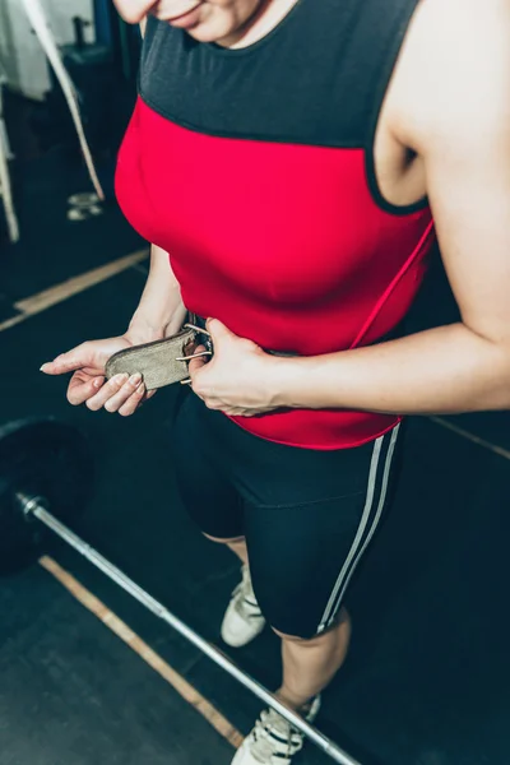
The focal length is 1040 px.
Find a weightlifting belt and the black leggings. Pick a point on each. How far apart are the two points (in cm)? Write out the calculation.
Weightlifting belt: pixel (179, 355), depth ≈ 148.6 cm
Black leggings: pixel (284, 510), depth ≈ 147.2 cm
Offset across the image ≈ 26.6 cm
Depth offset = 148.6 − 147.2 = 1.4 cm
Distance = √(offset across the image² + depth offset²) = √(26.6² + 1.4²) = 26.6 cm
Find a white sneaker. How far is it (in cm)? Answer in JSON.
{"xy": [273, 740], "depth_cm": 184.3}
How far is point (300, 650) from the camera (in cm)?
169.4
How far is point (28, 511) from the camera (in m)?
2.038
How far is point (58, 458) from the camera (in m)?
2.087
